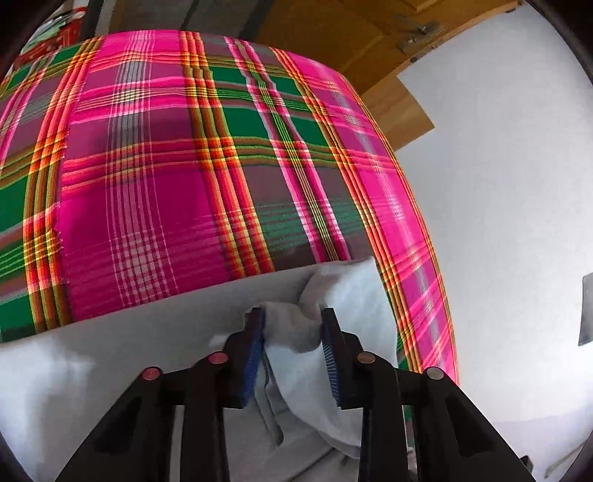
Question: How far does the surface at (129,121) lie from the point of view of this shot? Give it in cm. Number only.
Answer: 11

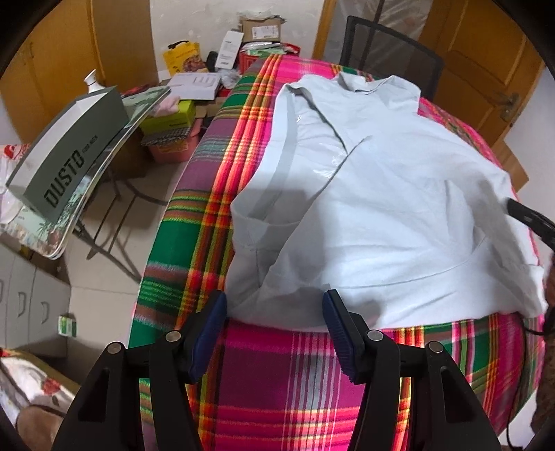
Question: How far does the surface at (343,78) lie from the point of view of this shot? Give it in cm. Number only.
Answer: 28

